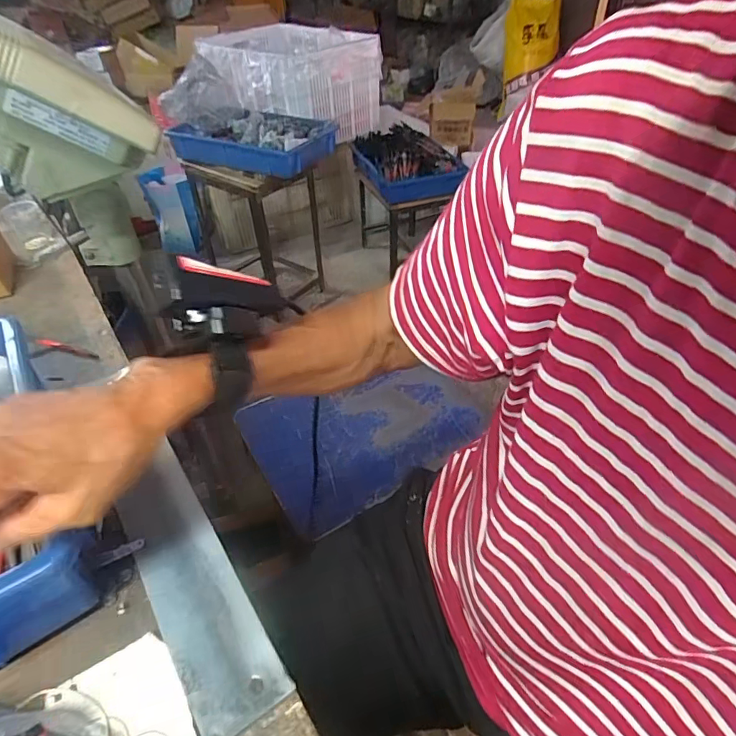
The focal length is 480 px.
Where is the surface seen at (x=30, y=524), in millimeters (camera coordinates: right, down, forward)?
(-156, 72, 222)

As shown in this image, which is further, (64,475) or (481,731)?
(481,731)

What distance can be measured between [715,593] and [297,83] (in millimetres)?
1690

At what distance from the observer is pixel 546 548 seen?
0.247 meters

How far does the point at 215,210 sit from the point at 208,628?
1881 mm

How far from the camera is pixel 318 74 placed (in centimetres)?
152.4

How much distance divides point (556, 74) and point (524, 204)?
0.049m

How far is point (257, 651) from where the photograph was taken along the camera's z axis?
282mm

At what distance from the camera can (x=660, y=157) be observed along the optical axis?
0.536ft

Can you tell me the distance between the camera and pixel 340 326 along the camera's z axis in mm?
341

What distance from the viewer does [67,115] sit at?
0.414 metres

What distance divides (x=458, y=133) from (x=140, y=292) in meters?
1.516

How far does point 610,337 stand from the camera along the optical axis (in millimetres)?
193

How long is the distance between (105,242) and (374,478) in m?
0.643

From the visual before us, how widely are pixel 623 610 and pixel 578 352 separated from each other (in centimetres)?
12.2

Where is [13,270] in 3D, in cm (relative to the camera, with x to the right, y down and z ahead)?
(-44.2, -12.2, 59.9)

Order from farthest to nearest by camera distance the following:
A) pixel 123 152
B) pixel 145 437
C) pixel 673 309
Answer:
1. pixel 123 152
2. pixel 145 437
3. pixel 673 309

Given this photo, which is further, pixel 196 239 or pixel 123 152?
pixel 196 239

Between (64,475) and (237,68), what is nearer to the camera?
(64,475)

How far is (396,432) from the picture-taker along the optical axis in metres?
1.059

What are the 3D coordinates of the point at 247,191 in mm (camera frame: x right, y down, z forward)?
(-326, -475, 1298)

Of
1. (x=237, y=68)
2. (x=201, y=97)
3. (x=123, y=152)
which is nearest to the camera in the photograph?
(x=123, y=152)

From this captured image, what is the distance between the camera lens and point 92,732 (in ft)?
0.842
